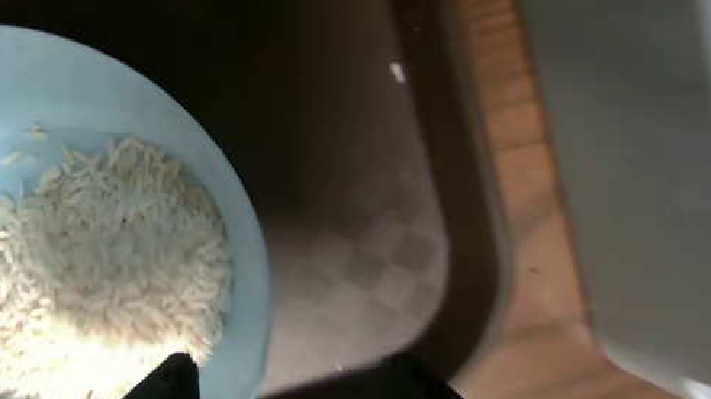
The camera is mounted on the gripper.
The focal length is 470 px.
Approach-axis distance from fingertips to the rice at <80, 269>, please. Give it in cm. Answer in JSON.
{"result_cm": 4.1}

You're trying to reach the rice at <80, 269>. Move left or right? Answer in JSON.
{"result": "left"}

